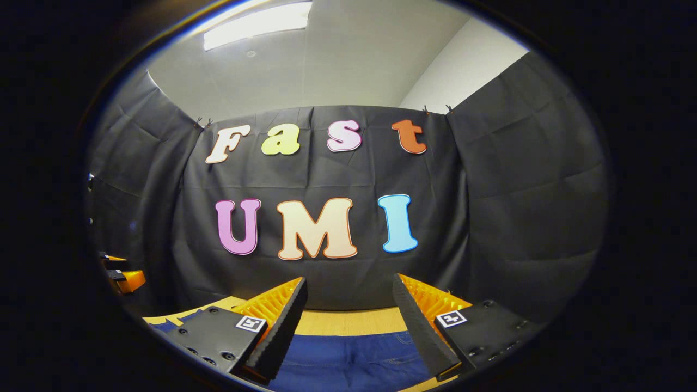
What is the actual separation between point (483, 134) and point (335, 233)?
0.929 metres

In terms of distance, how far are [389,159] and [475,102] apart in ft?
2.242

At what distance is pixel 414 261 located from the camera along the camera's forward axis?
69.2 cm

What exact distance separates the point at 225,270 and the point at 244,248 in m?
0.198

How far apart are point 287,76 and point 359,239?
1.757 metres

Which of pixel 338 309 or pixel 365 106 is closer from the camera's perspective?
pixel 338 309

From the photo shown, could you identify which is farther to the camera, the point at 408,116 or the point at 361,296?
the point at 408,116

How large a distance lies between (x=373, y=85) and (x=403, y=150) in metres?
1.286

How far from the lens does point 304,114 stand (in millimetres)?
797

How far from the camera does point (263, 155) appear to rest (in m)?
0.716

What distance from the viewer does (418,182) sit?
764mm

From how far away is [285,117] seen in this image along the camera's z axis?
2.581 feet

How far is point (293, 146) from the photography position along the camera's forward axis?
0.736 m

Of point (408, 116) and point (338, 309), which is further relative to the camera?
point (408, 116)

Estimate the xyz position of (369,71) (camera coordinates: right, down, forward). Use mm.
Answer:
(198, -1446, 1253)

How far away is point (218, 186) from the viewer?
0.654 meters

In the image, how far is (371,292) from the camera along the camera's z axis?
26.01 inches

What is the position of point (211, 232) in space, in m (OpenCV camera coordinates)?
(-0.638, 0.168, 0.605)

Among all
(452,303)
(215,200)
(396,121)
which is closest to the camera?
(452,303)

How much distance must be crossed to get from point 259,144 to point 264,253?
22.78 inches

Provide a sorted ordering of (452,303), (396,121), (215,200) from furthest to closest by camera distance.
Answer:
(396,121) > (215,200) > (452,303)

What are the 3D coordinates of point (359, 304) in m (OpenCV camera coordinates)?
(0.046, 0.533, 0.652)

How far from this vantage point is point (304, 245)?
0.646 metres
